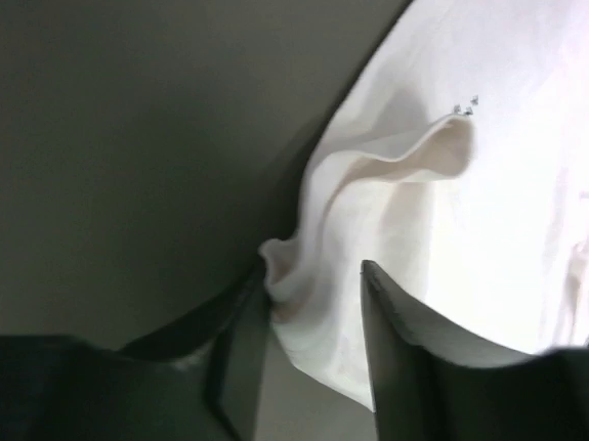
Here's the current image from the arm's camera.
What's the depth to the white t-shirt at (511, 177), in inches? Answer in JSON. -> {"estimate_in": 10.1}
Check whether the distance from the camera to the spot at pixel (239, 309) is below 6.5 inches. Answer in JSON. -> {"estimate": true}
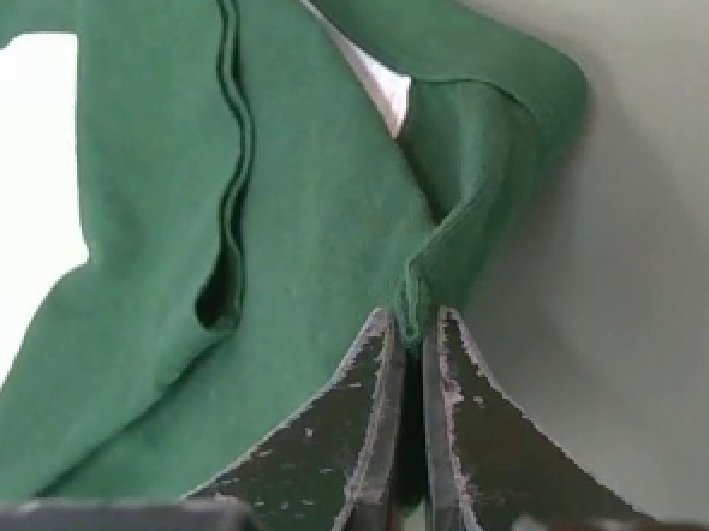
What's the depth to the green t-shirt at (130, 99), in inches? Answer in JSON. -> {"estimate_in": 12.0}
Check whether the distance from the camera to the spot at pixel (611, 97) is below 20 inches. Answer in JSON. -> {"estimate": true}
